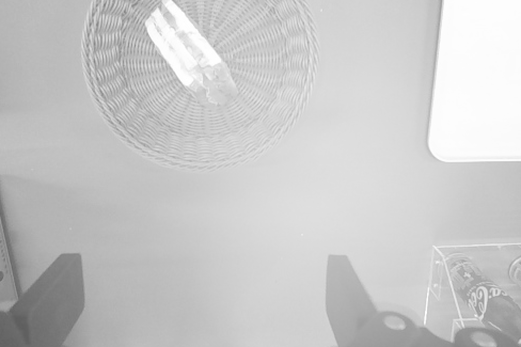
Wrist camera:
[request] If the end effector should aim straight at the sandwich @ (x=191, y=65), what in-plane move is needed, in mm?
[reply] 37 left, then 71 up
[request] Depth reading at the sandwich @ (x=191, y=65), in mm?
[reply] 444
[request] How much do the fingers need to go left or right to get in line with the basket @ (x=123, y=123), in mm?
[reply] 134 left
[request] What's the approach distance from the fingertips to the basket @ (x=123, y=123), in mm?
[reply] 373
